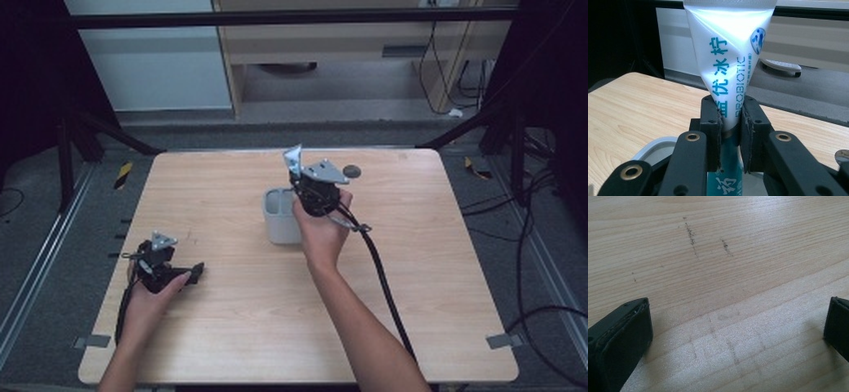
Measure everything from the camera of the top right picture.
distance the white tube at (730,61) to the point at (696,144) ... 0.039 m
depth to the white tube at (730,61) ... 0.080 m
further back: the point at (649,26) or the point at (613,147) ... The point at (649,26)
the point at (631,83) or the point at (688,144) farther away ... The point at (631,83)
